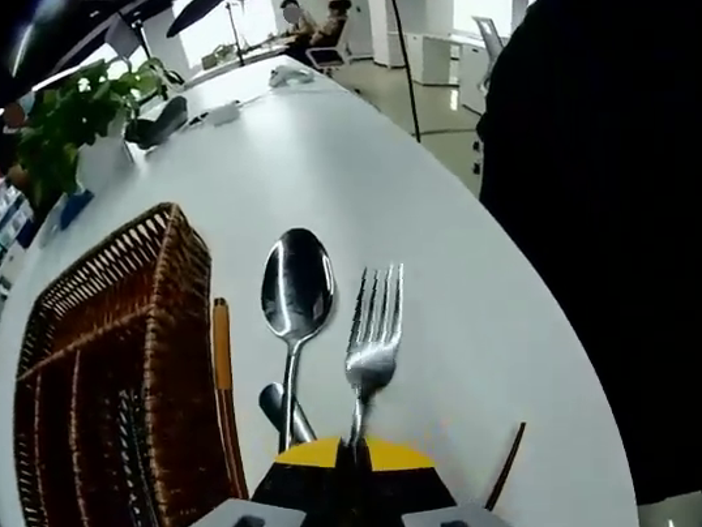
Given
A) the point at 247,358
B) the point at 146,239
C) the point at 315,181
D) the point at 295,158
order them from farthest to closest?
the point at 295,158
the point at 315,181
the point at 146,239
the point at 247,358

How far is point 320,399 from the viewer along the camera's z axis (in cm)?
12.6

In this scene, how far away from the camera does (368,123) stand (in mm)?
322

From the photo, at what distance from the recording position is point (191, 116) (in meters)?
0.56

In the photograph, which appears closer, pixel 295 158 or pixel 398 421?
pixel 398 421

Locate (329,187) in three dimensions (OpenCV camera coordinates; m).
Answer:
(-0.019, -0.067, 0.235)

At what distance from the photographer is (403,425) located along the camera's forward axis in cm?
11.3

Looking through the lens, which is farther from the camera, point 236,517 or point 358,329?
point 358,329

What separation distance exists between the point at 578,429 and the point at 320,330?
0.16 m

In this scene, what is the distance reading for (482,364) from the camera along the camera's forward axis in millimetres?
126

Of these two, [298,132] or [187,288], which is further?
[298,132]

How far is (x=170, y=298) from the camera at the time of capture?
0.12 metres

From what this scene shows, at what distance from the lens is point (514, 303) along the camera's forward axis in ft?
0.48

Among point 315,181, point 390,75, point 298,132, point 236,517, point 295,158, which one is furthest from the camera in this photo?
point 390,75

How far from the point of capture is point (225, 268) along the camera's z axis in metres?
0.19

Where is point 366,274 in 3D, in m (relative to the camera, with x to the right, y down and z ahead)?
(0.009, 0.007, 0.171)

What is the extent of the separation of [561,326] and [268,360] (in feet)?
0.59

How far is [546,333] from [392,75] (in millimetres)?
4078

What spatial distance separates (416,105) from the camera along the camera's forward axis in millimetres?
2208

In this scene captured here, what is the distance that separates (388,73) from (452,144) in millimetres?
2474

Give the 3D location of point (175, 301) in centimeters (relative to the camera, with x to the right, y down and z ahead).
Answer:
(-9.6, 1.8, 12.8)

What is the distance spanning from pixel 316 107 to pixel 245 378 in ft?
1.33

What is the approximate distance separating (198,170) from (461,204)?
0.32 metres
